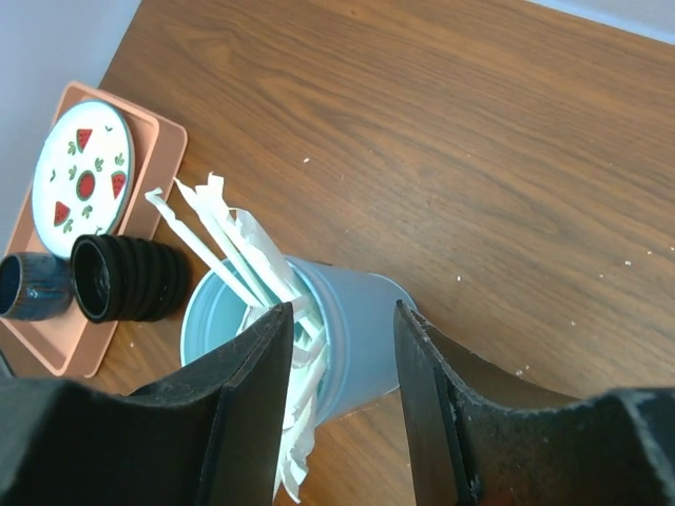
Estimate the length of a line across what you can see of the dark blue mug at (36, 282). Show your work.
True size ≈ 8.3 cm
Opposite edges: (36, 252), (36, 319)
Size in pixels = 319 - 252 = 67 px
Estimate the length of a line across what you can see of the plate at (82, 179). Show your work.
True size ≈ 20.5 cm
Opposite edges: (58, 255), (108, 104)
Size in pixels = √((108 - 58)² + (255 - 104)²) = 159 px
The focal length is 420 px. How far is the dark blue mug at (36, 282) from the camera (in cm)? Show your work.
Distance = focal length · true size / size in pixels = 420 · 8.3 / 67 = 52.0 cm
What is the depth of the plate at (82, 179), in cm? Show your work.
Distance = focal length · true size / size in pixels = 420 · 20.5 / 159 = 54.2 cm
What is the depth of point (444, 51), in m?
0.364
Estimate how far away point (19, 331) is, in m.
0.550
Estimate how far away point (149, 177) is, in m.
0.475
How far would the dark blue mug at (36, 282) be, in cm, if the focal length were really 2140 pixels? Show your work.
Distance = focal length · true size / size in pixels = 2140 · 8.3 / 67 = 265.1 cm
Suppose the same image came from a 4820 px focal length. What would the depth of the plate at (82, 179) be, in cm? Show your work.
Distance = focal length · true size / size in pixels = 4820 · 20.5 / 159 = 621.4 cm
